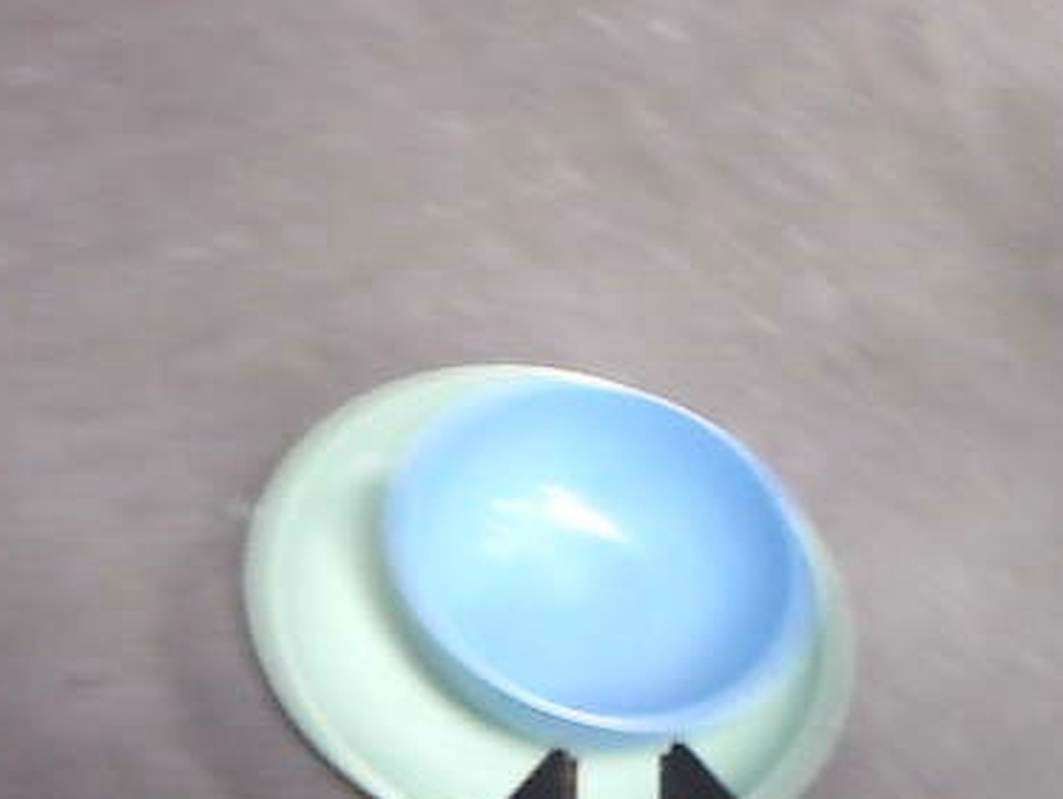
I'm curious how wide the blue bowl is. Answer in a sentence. My estimate is 13.6 centimetres.
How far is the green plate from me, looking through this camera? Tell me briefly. Around 41.3 centimetres.
